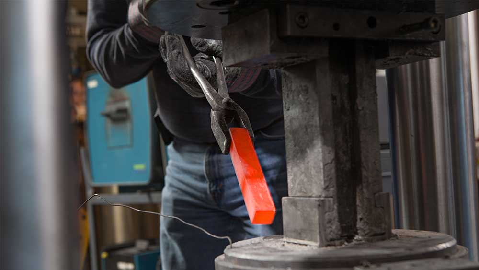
### Is the black work glove at pixel x=200, y=60 nearer the camera than the blacksmith tongs at pixel x=219, y=102, or is it the reverse?
A. the blacksmith tongs
B. the black work glove
A. the blacksmith tongs

### Kindly provide the distance between the blacksmith tongs at pixel x=219, y=102 and the black work glove at pixel x=200, y=60.
A. 0.38 m
B. 0.13 m
C. 0.64 m
D. 0.23 m
A. 0.38 m

